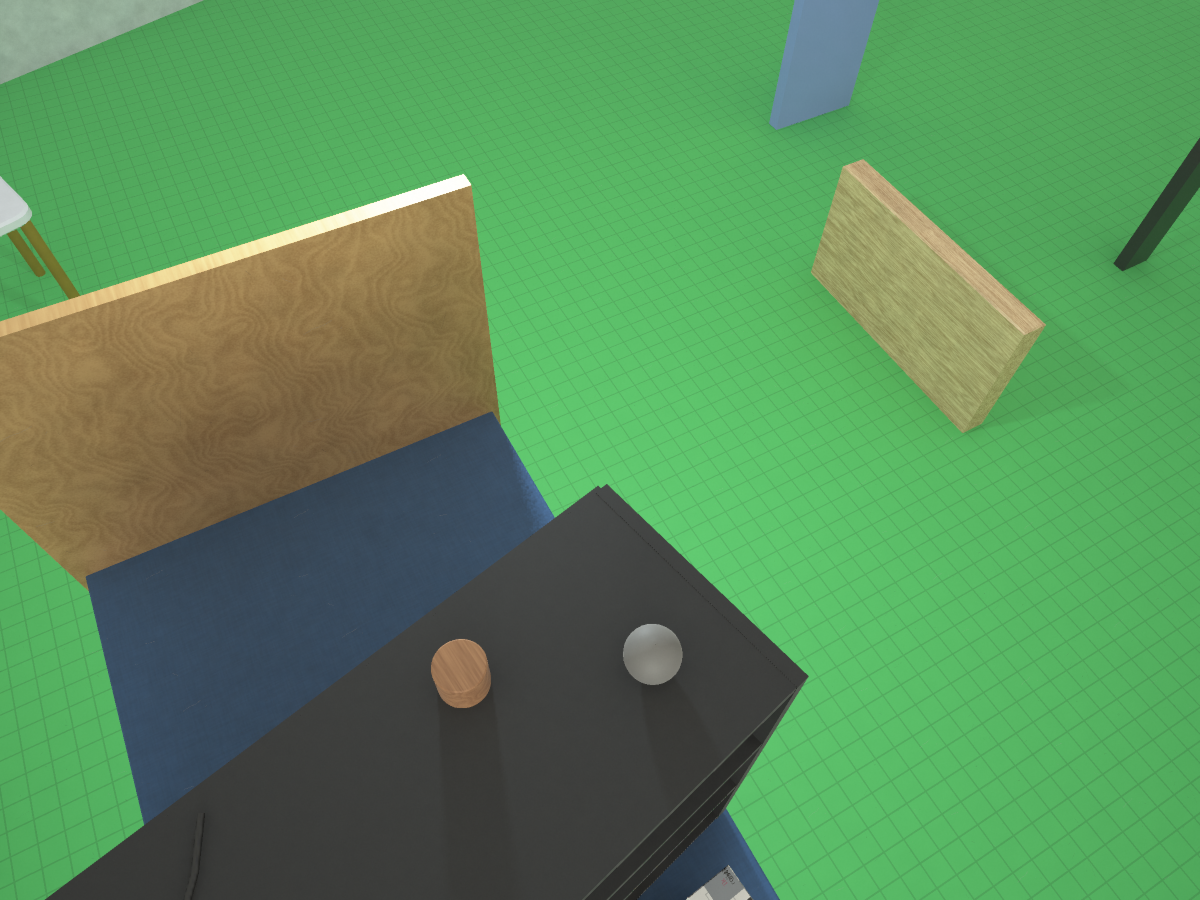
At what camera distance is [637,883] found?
2.519 ft

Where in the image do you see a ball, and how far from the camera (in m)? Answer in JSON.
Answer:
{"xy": [652, 654], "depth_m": 0.564}

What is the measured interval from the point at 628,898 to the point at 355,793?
0.450 m

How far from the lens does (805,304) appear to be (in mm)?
2540

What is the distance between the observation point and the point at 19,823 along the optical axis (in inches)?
67.03

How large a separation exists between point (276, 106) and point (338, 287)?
246.4cm

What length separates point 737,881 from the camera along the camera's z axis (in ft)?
2.402

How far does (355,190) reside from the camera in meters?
2.780

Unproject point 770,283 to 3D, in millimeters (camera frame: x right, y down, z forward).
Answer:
(507, -495, 2585)

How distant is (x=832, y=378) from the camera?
238.4 centimetres

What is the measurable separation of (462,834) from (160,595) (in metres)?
0.708

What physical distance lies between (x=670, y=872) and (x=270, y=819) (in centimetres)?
51.1

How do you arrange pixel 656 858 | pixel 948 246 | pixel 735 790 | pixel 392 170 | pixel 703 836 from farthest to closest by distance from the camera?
pixel 392 170 > pixel 948 246 > pixel 703 836 > pixel 735 790 > pixel 656 858

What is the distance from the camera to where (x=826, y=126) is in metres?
3.023

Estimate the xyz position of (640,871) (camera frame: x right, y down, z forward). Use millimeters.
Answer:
(36, 375, 773)

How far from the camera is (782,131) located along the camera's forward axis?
3.002 metres

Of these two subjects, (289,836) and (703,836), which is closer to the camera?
(289,836)

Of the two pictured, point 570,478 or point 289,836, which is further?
point 570,478
